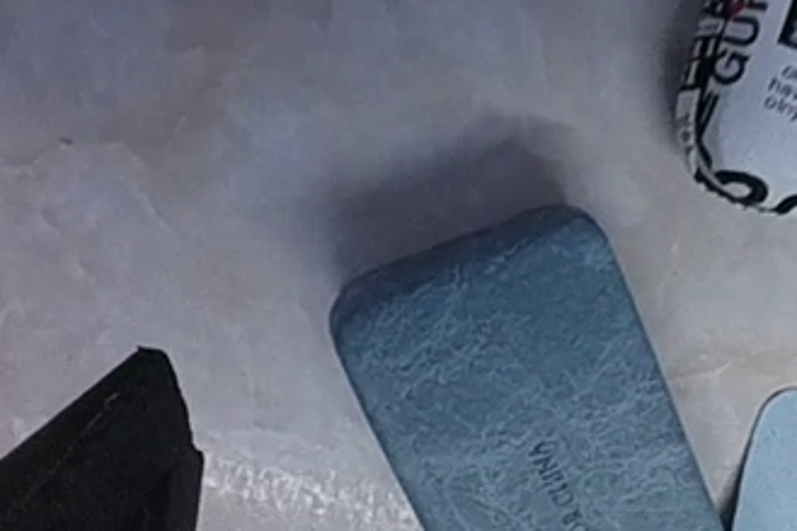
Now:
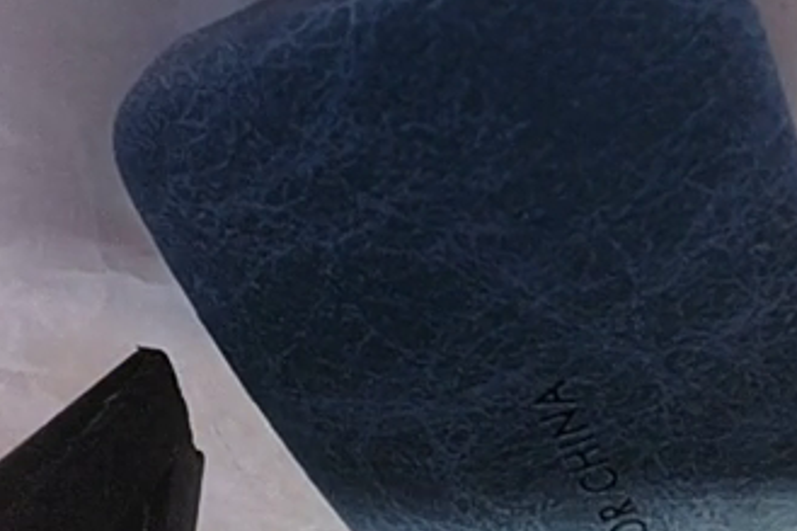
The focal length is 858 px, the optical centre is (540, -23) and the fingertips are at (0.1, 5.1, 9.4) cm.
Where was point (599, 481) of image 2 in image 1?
[562, 498]
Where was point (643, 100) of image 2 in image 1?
[576, 307]
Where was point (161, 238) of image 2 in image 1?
[358, 378]
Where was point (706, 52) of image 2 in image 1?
[601, 284]
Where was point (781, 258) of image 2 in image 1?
[639, 373]
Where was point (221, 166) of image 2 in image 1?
[394, 343]
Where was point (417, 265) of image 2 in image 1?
[481, 384]
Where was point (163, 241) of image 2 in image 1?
[359, 379]
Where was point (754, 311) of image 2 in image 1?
[629, 400]
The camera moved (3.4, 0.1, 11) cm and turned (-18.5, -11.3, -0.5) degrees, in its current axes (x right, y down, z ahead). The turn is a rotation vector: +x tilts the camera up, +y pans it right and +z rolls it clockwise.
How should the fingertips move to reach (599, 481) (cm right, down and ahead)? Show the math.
Match in image 1: (562, 498)
Lens distortion: too large to triangulate
Estimated depth ≈ 8.5 cm
Right of the camera ≈ 0.7 cm
Down from the camera ≈ 5.7 cm
From the fingertips = (right, down, depth) − fingertips = (0.7, 5.7, 8.5) − (0.1, 5.1, 9.4) = (0.6, 0.6, -0.9) cm
Is that point where the fingertips would close? yes
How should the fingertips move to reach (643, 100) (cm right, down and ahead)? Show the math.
Match in image 1: (576, 307)
Lens distortion: noticeable, but triangulation still works here
Without the rotation = (576, 307) rotated by (18.5, 11.3, 0.5) degrees = (741, 20)
Shift in x = 741 − 643 = 98 px
Pixels from centre = 741 − 540 = 201 px
Depth = (focal length × move right − pixels from centre × move ahead) / shift = (858 × 3.4 − 201 × 11) / 98 = (2917.2 − 2211) / 98 = 706.2 / 98 = 7.2 cm
Right of the camera = (x − centre x) × depth / focal length = (643 − 540) × 7.2 / 858 = 0.9 cm
Down from the camera = (y − centre y) × depth / focal length = (100 − (-23)) × 7.2 / 858 = 1.0 cm
From the fingertips = (right, down, depth) − fingertips = (0.9, 1.0, 7.2) − (0.1, 5.1, 9.4) = (0.8, -4.1, -2.2) cm
Is that point where the fingertips would close? no
